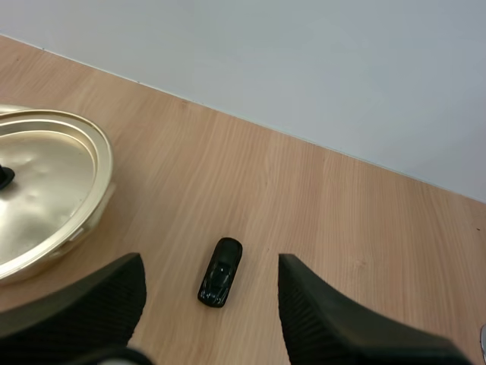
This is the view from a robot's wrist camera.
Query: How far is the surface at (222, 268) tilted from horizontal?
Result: 10°
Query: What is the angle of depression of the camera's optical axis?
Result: 54°
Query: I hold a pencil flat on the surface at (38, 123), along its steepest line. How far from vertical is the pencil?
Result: 73°
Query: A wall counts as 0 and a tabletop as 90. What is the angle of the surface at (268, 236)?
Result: 90°
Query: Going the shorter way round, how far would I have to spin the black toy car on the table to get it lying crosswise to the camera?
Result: 73°
